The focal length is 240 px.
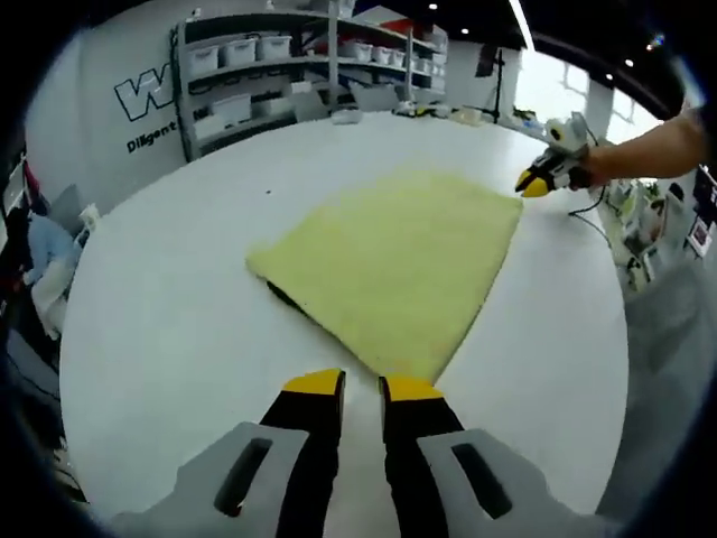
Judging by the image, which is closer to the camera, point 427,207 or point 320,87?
point 427,207

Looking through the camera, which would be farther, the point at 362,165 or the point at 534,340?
the point at 362,165

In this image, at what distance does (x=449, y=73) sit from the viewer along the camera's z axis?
3.841 meters

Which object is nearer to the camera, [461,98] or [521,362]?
[521,362]

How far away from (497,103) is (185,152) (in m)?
2.976

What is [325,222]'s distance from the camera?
11.67 inches

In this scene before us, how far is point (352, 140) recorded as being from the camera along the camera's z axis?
61.9cm

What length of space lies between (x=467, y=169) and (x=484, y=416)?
498 mm

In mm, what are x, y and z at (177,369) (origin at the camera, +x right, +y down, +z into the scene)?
(-162, 88, 147)

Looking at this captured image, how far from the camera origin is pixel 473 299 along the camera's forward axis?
20.9 cm

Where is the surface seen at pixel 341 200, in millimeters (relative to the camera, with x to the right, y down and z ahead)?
(-32, -101, 342)

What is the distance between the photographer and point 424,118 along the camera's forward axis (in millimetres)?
1098

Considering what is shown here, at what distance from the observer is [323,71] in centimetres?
221.1

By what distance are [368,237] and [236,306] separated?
6.33 inches

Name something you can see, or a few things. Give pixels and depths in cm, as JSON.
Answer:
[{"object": "yellow garment", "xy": [398, 263], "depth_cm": 24.0}, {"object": "large round white table", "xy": [169, 336], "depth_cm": 16.9}]

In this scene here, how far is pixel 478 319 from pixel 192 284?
30.1cm

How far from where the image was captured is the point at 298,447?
5.4 cm

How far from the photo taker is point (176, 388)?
0.440 feet
